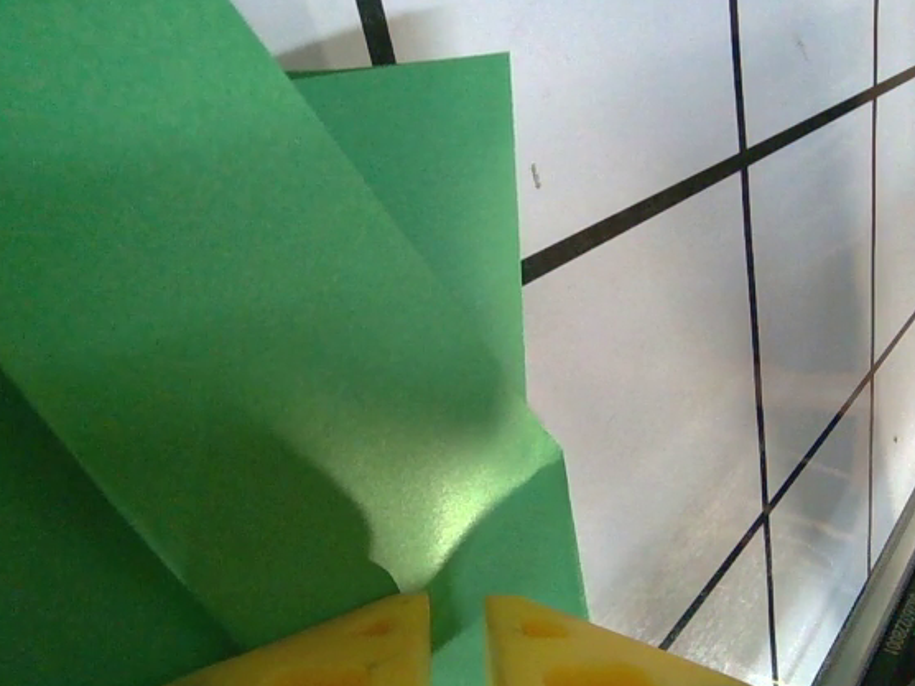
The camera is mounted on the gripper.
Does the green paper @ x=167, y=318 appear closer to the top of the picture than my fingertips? yes
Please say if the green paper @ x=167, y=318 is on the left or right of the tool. left
